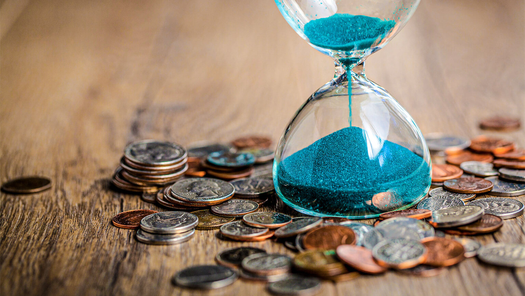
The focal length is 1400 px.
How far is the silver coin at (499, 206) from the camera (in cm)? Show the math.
Edge pixels: (468, 204), (523, 210)
True size ≈ 2.0 cm
Apparent size = sqrt((523 - 468)^2 + (210 - 204)^2) = 55 px
Depth = focal length * true size / apparent size = 1400 * 2.0 / 55 = 50.9 cm
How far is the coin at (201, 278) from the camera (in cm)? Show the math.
Edge pixels: (173, 277), (237, 277)
True size ≈ 2.1 cm
Apparent size = 237 - 173 = 64 px
Depth = focal length * true size / apparent size = 1400 * 2.1 / 64 = 45.9 cm
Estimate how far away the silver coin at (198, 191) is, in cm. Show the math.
Edge pixels: (170, 189), (234, 189)
True size ≈ 2.4 cm
Apparent size = 234 - 170 = 64 px
Depth = focal length * true size / apparent size = 1400 * 2.4 / 64 = 52.5 cm
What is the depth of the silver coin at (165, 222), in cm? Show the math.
Edge pixels: (140, 222), (198, 222)
True size ≈ 2.1 cm
Apparent size = 198 - 140 = 58 px
Depth = focal length * true size / apparent size = 1400 * 2.1 / 58 = 50.7 cm
